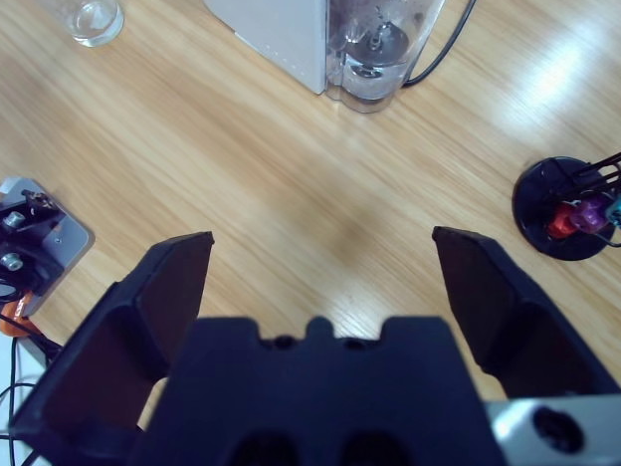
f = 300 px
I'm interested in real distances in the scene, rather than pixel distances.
How far would I have to move to get from the spot at (553, 294) to the spot at (473, 451) in a straight line? Answer in a sentence.
The real-world distance between the spot at (553, 294) and the spot at (473, 451) is approximately 344 millimeters.
the capsule rack further than 600 millimeters from cam
no
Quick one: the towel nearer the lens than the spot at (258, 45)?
I can't spot any towel.
